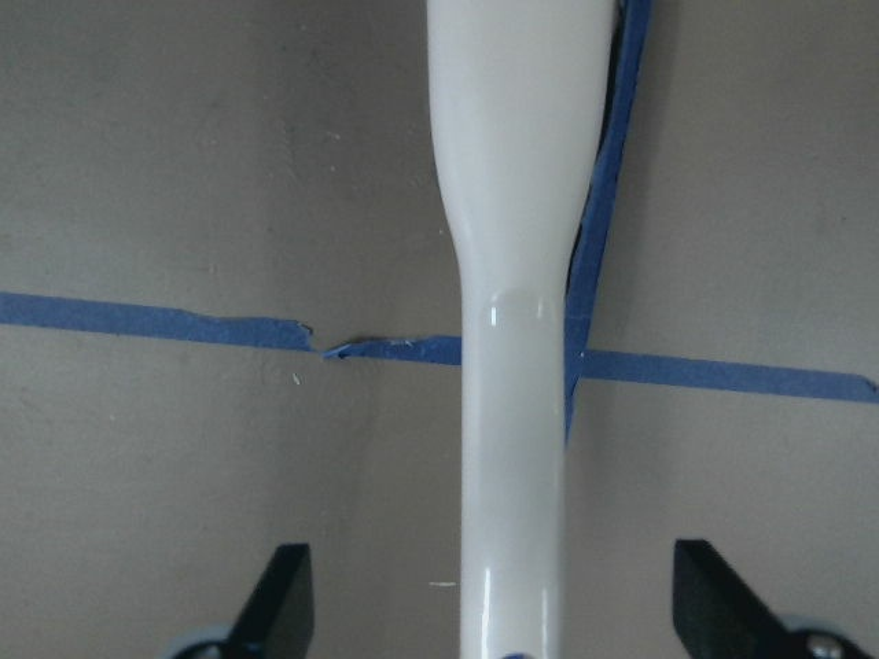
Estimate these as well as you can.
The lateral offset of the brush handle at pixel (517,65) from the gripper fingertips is 3 millimeters to the right.
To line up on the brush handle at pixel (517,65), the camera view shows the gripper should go up.
